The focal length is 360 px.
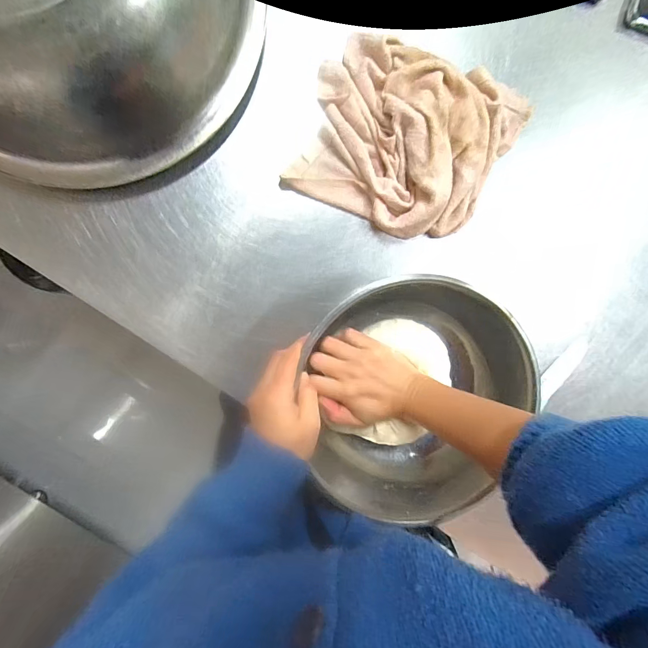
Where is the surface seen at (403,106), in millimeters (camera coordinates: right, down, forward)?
(84, -230, 381)

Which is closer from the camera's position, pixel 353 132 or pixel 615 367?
pixel 353 132

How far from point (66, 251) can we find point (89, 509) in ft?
4.336

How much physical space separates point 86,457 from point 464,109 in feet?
5.231

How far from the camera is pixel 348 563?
204 millimetres

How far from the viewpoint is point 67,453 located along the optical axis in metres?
1.305

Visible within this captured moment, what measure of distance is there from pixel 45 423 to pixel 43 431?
0.024 metres

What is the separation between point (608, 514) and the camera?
18.4 cm

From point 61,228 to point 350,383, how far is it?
0.358 metres

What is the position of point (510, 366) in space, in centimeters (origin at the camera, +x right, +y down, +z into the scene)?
(20.5, 4.7, 39.8)

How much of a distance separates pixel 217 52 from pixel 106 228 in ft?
0.709

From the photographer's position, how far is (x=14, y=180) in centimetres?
37.6

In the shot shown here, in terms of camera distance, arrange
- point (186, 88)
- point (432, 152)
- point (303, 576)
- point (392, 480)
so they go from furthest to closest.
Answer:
point (392, 480) → point (432, 152) → point (186, 88) → point (303, 576)

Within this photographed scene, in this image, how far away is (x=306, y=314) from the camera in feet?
1.405

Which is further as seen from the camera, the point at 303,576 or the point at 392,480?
the point at 392,480

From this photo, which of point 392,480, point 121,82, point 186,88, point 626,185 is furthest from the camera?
point 626,185

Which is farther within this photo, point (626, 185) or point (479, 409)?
point (626, 185)

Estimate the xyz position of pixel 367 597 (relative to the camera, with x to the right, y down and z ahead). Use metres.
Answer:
(0.021, 0.135, 0.178)

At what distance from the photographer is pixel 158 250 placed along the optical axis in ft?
1.337

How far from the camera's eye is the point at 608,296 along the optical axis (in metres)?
0.469

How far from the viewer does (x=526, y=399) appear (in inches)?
15.30

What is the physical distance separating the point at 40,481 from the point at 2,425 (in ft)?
0.746

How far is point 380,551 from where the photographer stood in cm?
22.0
